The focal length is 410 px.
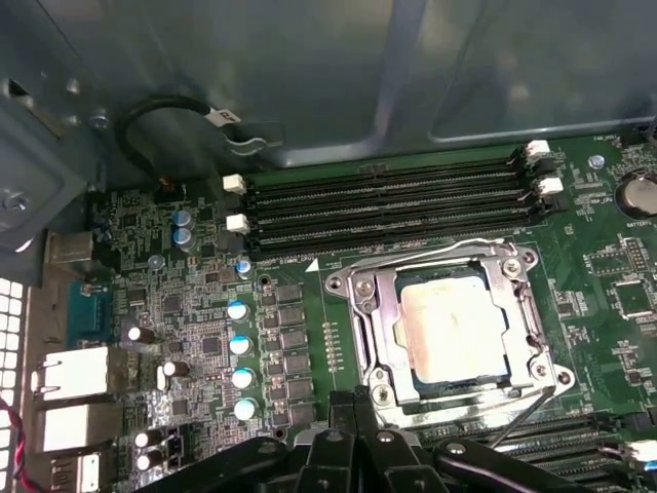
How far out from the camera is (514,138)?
0.694 ft

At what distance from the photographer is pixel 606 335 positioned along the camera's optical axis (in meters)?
0.185

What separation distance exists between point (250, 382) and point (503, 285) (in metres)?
0.119

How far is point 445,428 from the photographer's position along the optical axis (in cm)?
17.0

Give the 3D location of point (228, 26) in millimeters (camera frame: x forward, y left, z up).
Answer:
(129, 31, 72)

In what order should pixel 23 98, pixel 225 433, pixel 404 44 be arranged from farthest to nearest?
pixel 225 433
pixel 404 44
pixel 23 98

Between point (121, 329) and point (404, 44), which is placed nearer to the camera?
point (404, 44)

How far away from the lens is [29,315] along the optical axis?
0.148 m

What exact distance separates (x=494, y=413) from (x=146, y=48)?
0.191 metres

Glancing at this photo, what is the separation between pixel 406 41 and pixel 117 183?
147mm

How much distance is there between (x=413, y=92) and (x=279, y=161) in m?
0.073

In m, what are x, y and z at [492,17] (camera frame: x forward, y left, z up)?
(0.137, -0.056, 0.079)

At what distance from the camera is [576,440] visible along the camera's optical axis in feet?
0.552

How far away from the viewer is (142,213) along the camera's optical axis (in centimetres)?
19.9

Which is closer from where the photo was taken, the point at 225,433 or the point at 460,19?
the point at 460,19

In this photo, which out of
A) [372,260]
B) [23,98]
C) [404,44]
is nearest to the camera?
[23,98]

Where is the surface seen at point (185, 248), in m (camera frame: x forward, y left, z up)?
(0.192, 0.066, 0.001)

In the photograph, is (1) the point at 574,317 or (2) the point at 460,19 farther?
(1) the point at 574,317

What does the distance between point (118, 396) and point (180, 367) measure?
26 mm

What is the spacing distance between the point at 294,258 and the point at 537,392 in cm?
12.3

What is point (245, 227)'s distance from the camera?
0.589ft

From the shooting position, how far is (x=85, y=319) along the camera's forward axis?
0.567 feet

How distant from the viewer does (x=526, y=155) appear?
0.197 metres
